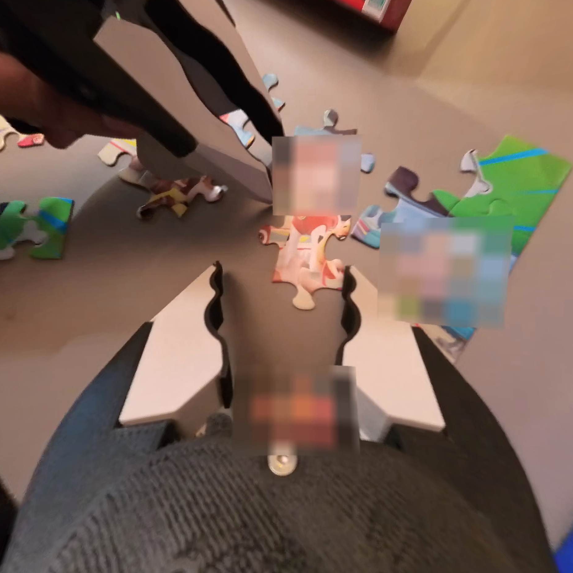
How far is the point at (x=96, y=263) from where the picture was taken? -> 168 mm
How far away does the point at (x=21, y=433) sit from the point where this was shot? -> 148 mm
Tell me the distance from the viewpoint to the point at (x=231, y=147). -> 119 mm
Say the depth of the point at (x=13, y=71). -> 88 mm
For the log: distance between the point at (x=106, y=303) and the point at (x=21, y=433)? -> 90 mm
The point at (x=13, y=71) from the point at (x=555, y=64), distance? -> 306 mm
